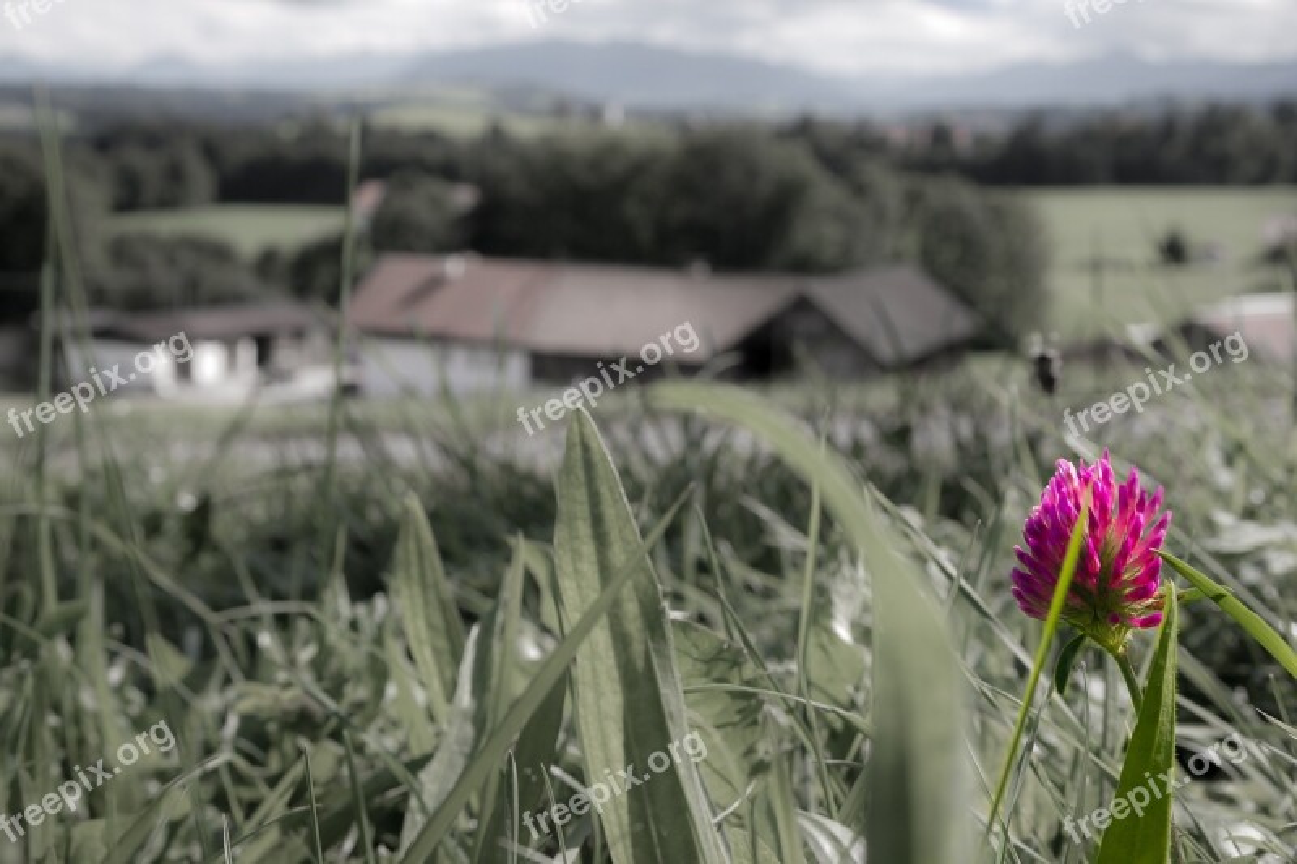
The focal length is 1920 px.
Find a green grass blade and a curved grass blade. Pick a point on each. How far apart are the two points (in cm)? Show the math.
Green grass blade: pixel (626, 668), depth ≈ 32.9 cm
Curved grass blade: pixel (1040, 660), depth ≈ 32.3 cm
Offset across the image ≈ 7.0 cm
Depth offset = 32.9 − 32.3 = 0.6 cm
Total distance = √(offset across the image² + depth offset²) = √(7.0² + 0.6²) = 7.0 cm
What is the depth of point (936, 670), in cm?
32.0
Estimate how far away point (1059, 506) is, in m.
0.327
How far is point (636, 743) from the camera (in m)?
0.329
